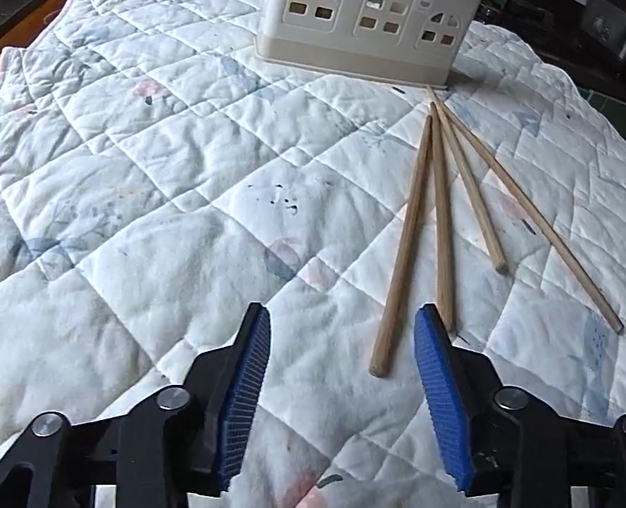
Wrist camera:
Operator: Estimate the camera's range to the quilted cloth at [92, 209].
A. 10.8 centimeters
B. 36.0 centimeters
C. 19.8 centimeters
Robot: C
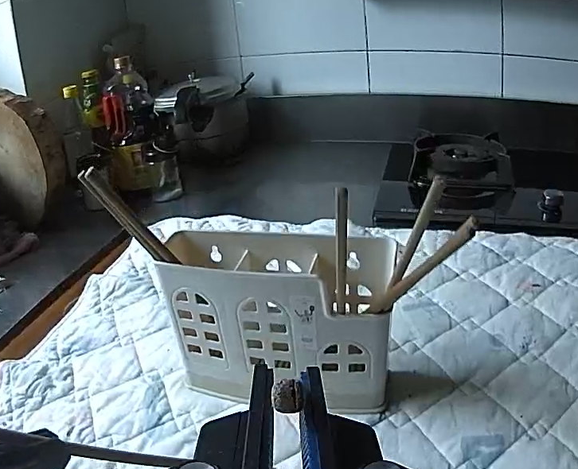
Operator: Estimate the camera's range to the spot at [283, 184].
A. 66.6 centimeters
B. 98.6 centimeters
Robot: B
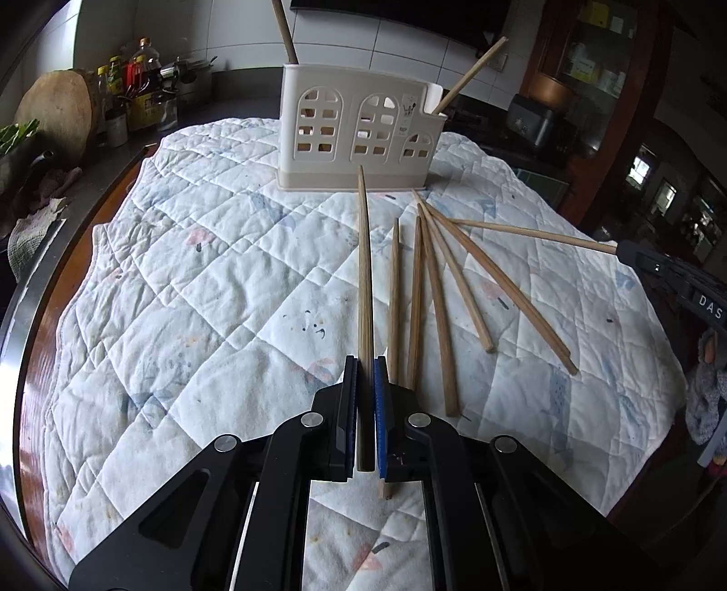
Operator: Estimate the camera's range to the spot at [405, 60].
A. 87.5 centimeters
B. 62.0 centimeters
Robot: A
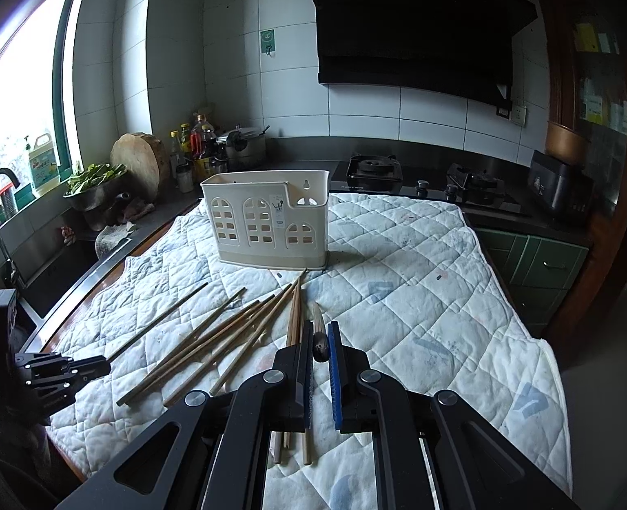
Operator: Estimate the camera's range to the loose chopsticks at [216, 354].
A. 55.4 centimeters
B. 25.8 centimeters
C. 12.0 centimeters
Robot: B
